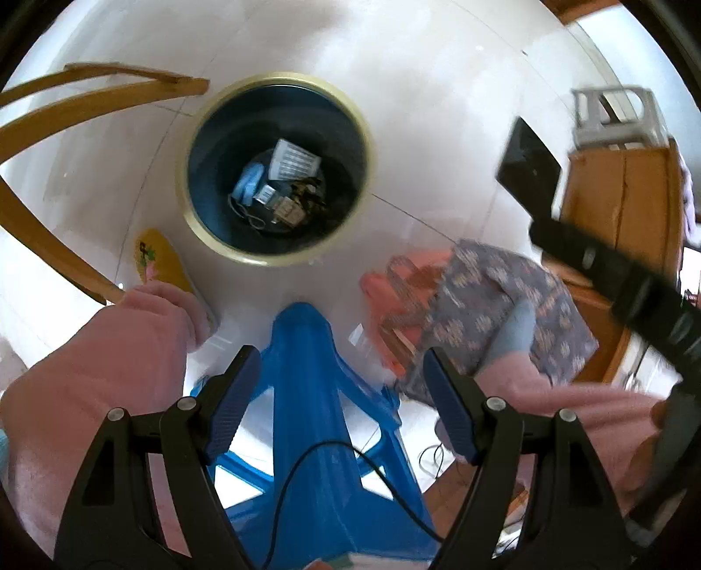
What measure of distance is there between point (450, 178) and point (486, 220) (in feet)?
0.63

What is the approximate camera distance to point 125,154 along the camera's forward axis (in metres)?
0.51

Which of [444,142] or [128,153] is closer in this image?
[128,153]

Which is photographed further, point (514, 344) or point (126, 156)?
point (126, 156)

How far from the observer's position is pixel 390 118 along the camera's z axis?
0.66 m

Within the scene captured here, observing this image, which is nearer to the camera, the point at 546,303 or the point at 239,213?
the point at 546,303

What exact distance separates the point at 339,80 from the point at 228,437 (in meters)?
0.80

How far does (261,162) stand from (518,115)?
0.93m

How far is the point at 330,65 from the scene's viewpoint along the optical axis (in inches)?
23.41

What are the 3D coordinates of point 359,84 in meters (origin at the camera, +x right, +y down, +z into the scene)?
(0.042, -0.540, 0.622)

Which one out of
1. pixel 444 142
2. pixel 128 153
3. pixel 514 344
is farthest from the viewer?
pixel 444 142

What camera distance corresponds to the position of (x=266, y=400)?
729 millimetres

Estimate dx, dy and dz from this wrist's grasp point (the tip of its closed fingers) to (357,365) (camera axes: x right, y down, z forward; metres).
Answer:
(0.041, 0.231, 0.660)

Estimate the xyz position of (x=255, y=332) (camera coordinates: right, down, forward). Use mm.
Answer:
(-244, 152, 707)

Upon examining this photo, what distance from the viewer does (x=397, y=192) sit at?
2.318 ft

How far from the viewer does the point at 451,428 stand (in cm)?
7.9

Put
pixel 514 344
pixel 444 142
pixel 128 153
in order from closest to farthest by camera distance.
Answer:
pixel 514 344 → pixel 128 153 → pixel 444 142

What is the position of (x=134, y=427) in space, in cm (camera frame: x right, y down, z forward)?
(-7.2, 5.2, 6.1)

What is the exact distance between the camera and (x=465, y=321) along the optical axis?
0.36 m

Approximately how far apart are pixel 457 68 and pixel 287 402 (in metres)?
1.06

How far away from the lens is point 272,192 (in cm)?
54.4

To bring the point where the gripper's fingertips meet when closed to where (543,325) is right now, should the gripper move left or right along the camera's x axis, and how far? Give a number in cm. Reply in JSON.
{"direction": "right", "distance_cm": 34.6}

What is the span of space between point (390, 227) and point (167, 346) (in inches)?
23.67

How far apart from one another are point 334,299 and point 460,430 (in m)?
0.67

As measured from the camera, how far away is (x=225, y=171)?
495 millimetres

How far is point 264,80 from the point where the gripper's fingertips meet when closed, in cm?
35.8

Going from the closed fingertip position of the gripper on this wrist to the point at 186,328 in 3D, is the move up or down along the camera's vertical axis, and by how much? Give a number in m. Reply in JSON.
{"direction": "down", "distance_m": 0.057}
